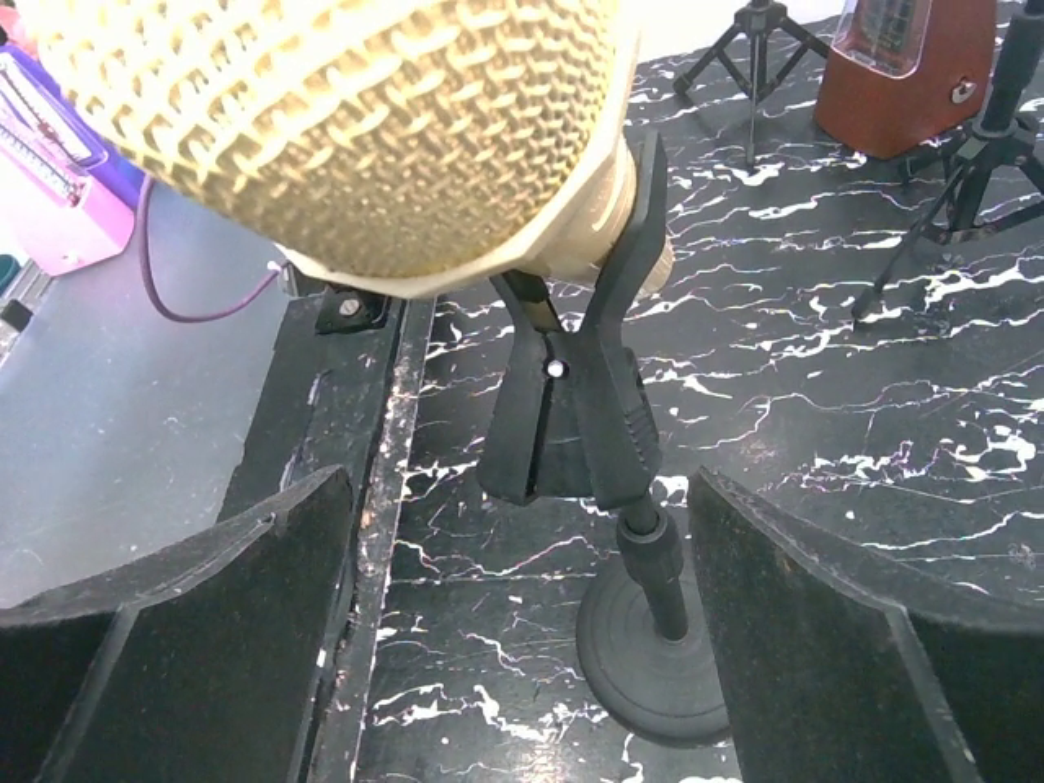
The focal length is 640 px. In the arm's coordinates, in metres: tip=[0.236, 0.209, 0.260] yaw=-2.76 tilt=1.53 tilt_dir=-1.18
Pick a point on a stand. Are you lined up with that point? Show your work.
Stand: pixel (584, 371)
Where the gripper would land if lowered straight down: (636, 714)
Offset right in the picture ≈ 0.015 m (as if seen from straight overhead; perspective puts the point's pixel left of the landing spot)
Offset up in the picture ≈ 0.049 m
Picture right, in the arm's axes = (cos(yaw), sin(yaw)) = (cos(-2.76), sin(-2.76)) = (-0.928, -0.372)
Picture up, in the arm's axes = (-sin(yaw), cos(yaw)) = (0.372, -0.928)
Move = offset right × picture right + offset up × picture up = 0.015 × (-0.928, -0.372) + 0.049 × (0.372, -0.928) = (0.004, -0.051) m
New position = tip + move = (0.236, 0.209) + (0.004, -0.051) = (0.240, 0.158) m
Distance to move = √(0.004² + (-0.051)²) = 0.051 m
Lined up (within 0.02 m)? 0.051 ≥ 0.02, so no
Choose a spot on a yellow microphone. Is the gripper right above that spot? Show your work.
Yellow microphone: pixel (361, 105)
Where the gripper would land if lowered straight down: (636, 714)
Offset right in the picture ≈ 0.002 m
Offset up in the picture ≈ 0.006 m
Picture right, in the arm's axes = (cos(yaw), sin(yaw)) = (cos(-2.76), sin(-2.76)) = (-0.928, -0.372)
Picture up, in the arm's axes = (-sin(yaw), cos(yaw)) = (0.372, -0.928)
Move = offset right × picture right + offset up × picture up = 0.002 × (-0.928, -0.372) + 0.006 × (0.372, -0.928) = (0.000, -0.006) m
New position = tip + move = (0.236, 0.209) + (0.000, -0.006) = (0.236, 0.203) m
Distance to move = √(0.000² + (-0.006)²) = 0.006 m
Lined up (within 0.02 m)? 0.006 < 0.02, so yes
